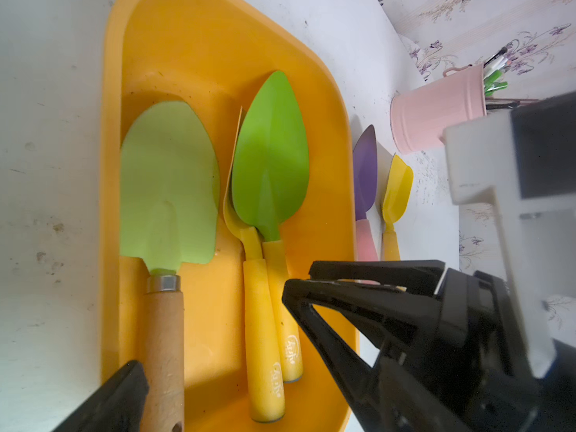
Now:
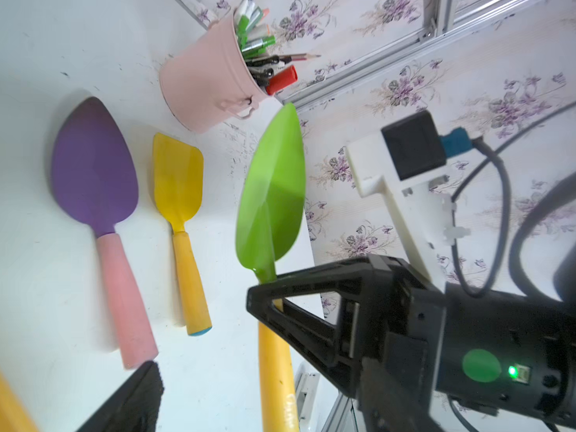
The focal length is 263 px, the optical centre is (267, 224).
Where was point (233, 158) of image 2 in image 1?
[419, 179]
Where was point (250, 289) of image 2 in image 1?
moved
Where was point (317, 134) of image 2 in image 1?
hidden
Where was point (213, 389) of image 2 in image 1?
hidden
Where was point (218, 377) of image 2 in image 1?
hidden
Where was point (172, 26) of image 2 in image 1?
[400, 67]
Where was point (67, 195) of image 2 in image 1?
hidden
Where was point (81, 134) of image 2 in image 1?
[361, 148]
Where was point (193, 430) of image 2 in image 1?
hidden
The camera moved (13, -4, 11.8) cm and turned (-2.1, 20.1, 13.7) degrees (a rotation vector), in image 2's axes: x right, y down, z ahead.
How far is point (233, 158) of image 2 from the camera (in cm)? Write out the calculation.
Match in image 1: (419, 179)
Lens distortion: small
Corrected for the turn = (419, 179) rotated by (2.1, -20.1, -13.7) degrees = (301, 154)
Disparity in x = 301 - 233 = 68 px
Pixels from centre = 301 - 267 = 34 px
Depth = (focal length * move right - pixels from centre * move ahead) / disparity = (263 * 13 - 34 * 11.8) / 68 = (3419 - 401.2) / 68 = 3017.8 / 68 = 44.4 cm
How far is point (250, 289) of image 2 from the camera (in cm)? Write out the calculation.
Match in image 1: it moved, so can't triangulate
Estimated depth: about 17.8 cm
